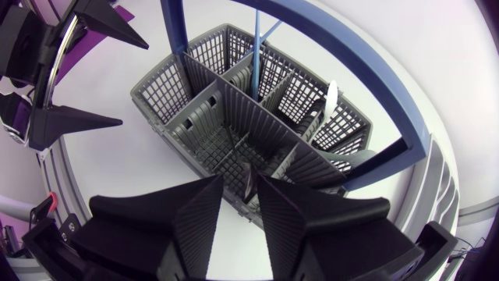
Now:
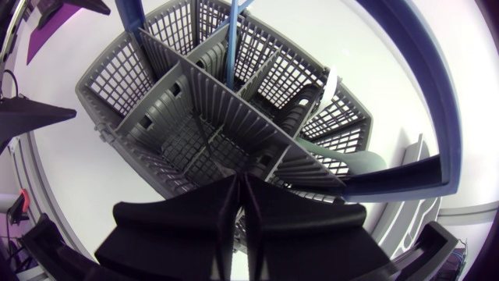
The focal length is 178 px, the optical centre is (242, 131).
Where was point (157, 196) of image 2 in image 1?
hidden
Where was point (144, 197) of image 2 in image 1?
hidden
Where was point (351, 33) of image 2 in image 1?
hidden
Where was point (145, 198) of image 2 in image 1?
hidden
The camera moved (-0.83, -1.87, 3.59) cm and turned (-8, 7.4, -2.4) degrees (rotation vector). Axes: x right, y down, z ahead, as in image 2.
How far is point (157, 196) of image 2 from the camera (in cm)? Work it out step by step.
In image 1: hidden, so can't triangulate
Depth: about 19.1 cm
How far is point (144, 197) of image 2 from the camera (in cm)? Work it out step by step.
In image 1: hidden, so can't triangulate
Depth: about 18.8 cm
